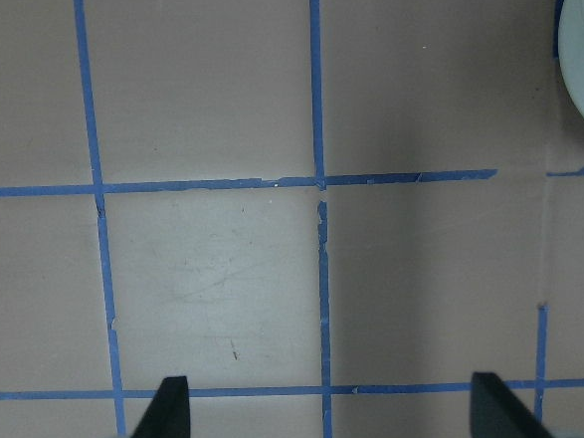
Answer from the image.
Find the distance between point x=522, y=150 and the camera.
Around 18.8 in.
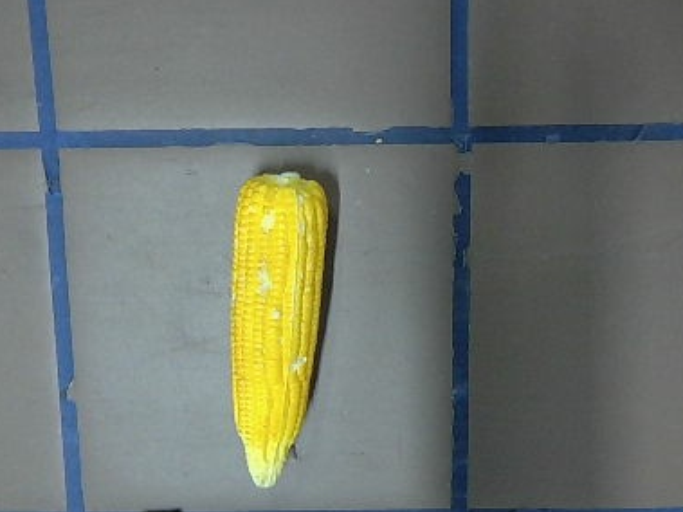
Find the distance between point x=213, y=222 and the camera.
Around 19.5 in.
